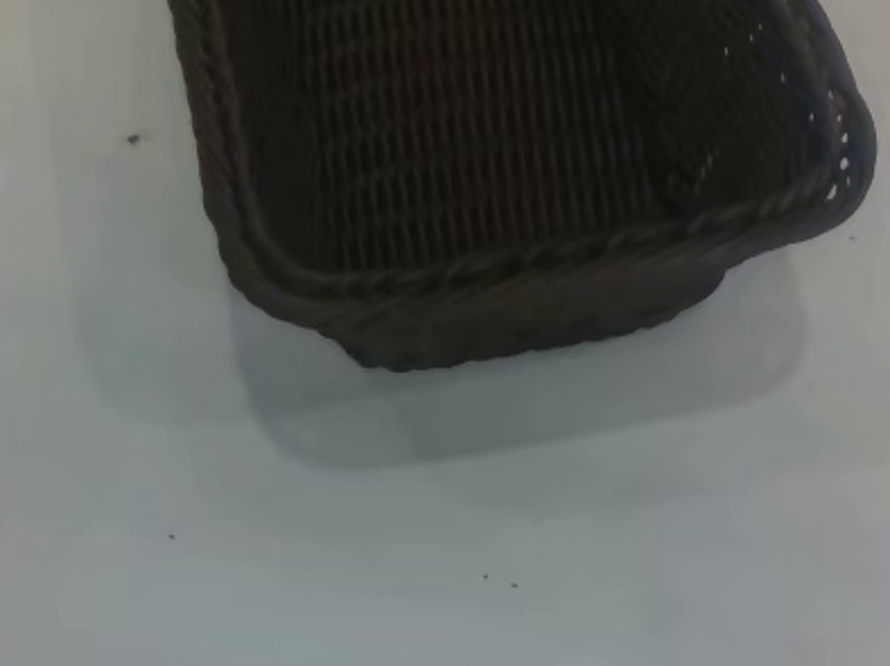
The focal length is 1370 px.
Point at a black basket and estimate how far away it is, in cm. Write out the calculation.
Pixel: (534, 303)
Opposite edges: (195, 139), (875, 139)
Size in pixels = 875 - 195 = 680 px
Real size ≈ 19.8 cm
Depth = focal length * real size / size in pixels = 1370 * 19.8 / 680 = 39.9 cm
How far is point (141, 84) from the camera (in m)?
0.556
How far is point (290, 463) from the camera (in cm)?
47.6
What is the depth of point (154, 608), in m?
0.454
